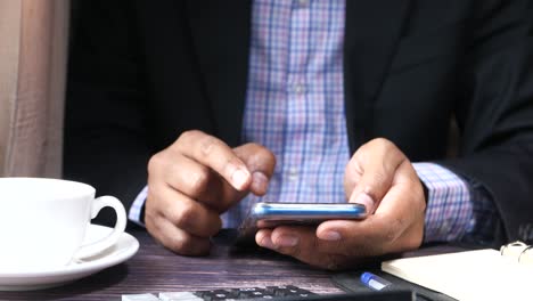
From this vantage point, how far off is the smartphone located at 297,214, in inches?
The smartphone located at 297,214 sits about 30.1 in away.

